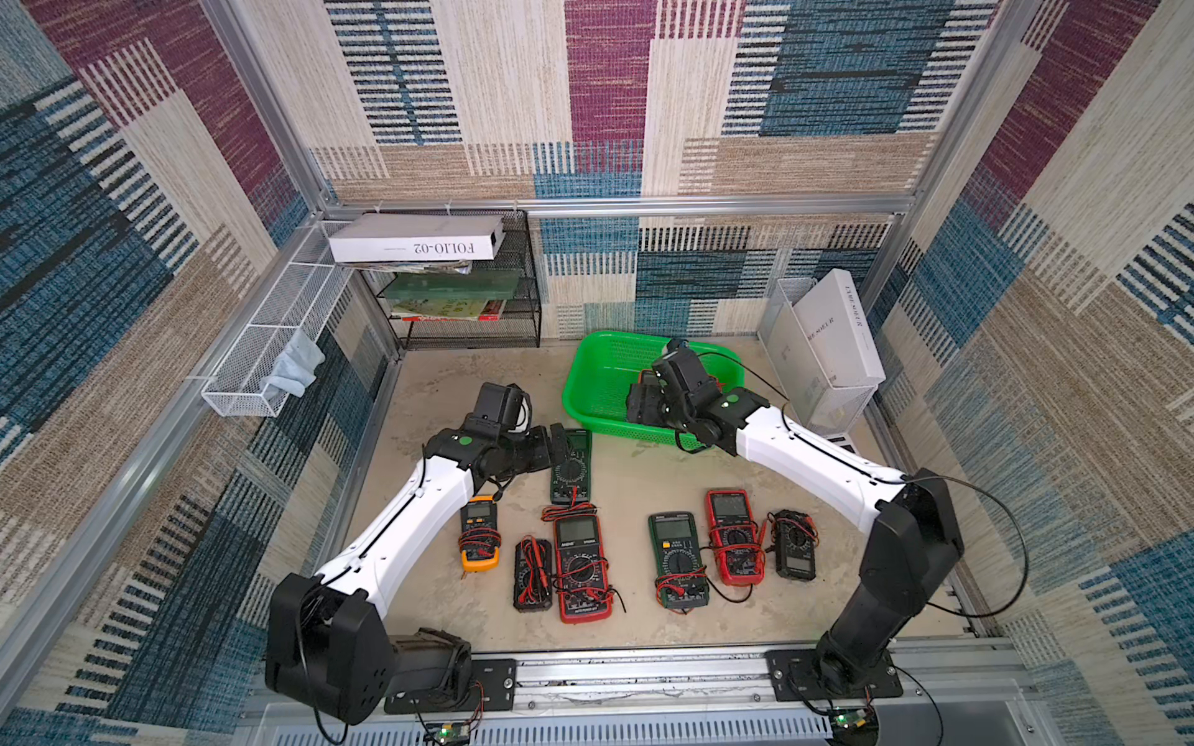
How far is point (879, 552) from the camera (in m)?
0.47
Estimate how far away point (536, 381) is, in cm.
116.2
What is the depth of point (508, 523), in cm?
92.6
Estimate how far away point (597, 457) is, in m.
1.02
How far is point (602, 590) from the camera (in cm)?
80.8
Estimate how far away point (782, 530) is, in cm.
86.2
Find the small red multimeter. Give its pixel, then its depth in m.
(739, 543), 0.839 m
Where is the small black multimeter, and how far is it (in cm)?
(783, 567), 83.3 cm
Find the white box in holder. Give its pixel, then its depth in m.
(831, 316), 0.983 m
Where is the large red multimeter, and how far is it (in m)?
(581, 567), 0.830 m
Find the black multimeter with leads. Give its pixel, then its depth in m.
(533, 577), 0.813 m
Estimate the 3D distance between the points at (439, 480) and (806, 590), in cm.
67.9
